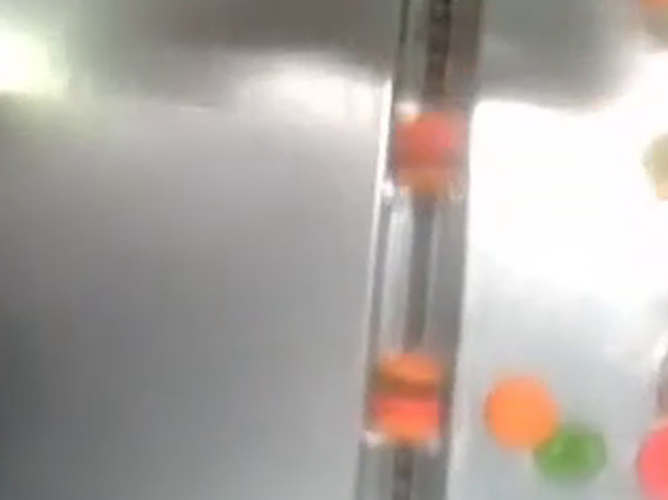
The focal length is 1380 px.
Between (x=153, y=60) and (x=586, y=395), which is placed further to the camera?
(x=153, y=60)

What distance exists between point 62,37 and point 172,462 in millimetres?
203

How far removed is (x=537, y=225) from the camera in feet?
1.965

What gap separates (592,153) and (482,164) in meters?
0.049

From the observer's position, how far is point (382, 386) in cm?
56.5

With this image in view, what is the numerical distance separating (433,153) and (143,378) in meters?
0.167

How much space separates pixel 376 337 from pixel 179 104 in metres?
0.152

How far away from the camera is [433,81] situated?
630 millimetres

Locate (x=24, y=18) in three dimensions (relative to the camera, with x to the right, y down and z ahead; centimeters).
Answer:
(-14.5, -10.9, 64.3)

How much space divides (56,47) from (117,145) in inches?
2.21

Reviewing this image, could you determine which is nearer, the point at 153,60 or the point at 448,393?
the point at 448,393

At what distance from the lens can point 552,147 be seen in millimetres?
605

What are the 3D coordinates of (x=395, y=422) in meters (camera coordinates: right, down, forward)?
(0.025, 0.069, 0.562)

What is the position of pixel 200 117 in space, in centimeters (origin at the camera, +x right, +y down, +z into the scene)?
(-6.2, -6.1, 64.0)

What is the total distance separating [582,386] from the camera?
22.47 inches

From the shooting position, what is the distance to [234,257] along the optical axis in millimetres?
640

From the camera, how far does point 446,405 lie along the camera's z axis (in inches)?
22.05

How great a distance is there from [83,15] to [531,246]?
0.235 meters

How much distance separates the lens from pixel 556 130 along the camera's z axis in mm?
606

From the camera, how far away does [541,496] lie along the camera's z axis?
1.827 feet
